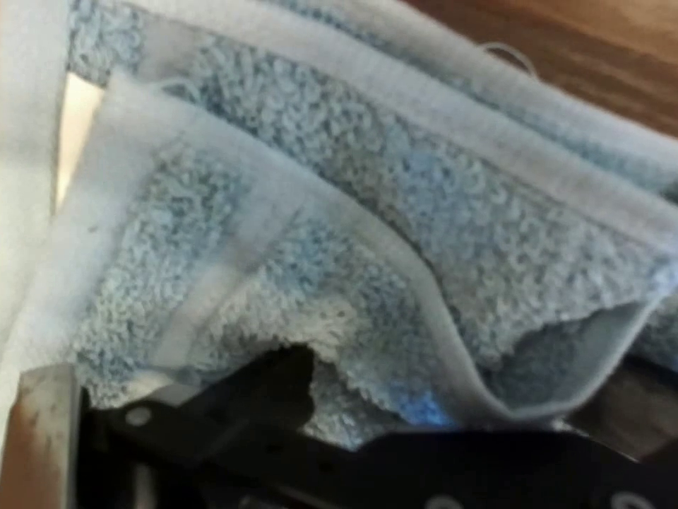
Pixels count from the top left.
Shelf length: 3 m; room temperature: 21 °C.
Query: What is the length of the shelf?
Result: The shelf is 3 m long.
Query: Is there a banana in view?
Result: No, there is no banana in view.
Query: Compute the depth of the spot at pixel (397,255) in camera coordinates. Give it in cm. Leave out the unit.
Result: 11.6
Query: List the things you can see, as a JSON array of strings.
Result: ["towel", "brown wooden surface", "black gripper parts"]
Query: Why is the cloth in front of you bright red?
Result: The cloth isn't bright red; it's a pale greyish blue.
